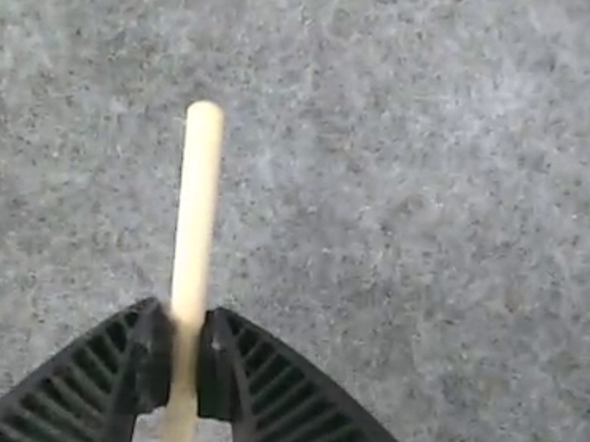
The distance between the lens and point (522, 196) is 162 millimetres.
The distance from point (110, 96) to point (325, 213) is 56 millimetres.
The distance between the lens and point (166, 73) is 163 millimetres.
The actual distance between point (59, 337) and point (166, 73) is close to 64 millimetres.
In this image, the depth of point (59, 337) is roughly 156 millimetres.
